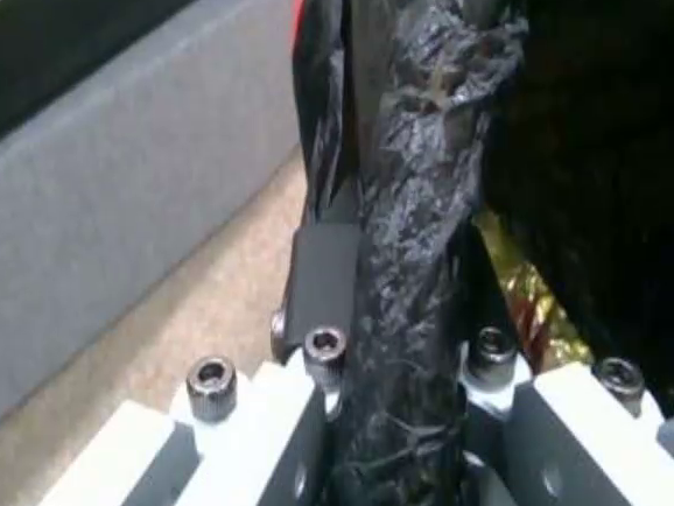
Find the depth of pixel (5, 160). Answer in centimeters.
It's about 38.7 cm away.
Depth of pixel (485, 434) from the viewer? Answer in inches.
3.9 in or so.
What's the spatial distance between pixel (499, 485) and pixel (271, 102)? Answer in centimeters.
It comes to 54.8 cm.
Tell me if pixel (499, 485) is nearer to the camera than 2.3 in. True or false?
False.
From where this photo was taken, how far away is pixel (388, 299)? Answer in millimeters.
90 mm from the camera.
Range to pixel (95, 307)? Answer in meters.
I'd estimate 0.497 m.
